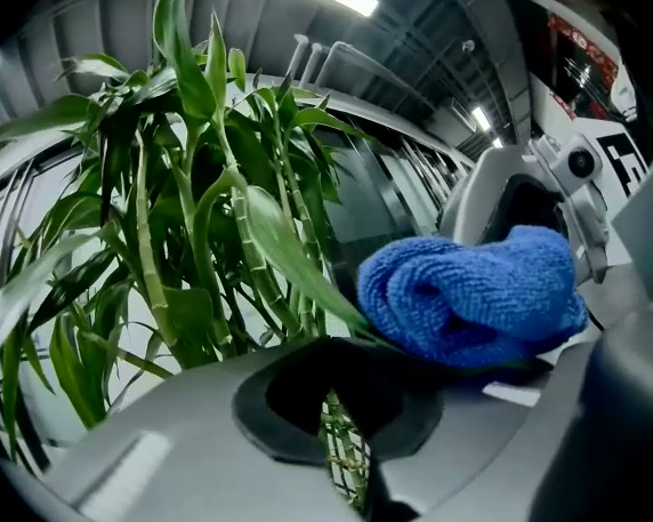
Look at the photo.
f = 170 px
In camera coordinates, pixel (343, 210) has a depth of 1019 millimeters.
The direct distance between pixel (343, 210) and pixel (372, 194) works out to 351 millimeters.
Along the camera's viewing axis, pixel (293, 200) is 251 millimeters out.
Checking pixel (388, 97) against pixel (357, 208), the farther from the camera turns out to be pixel (388, 97).
The direct distance between pixel (394, 238) and pixel (388, 97) works out to 2197 millimeters.
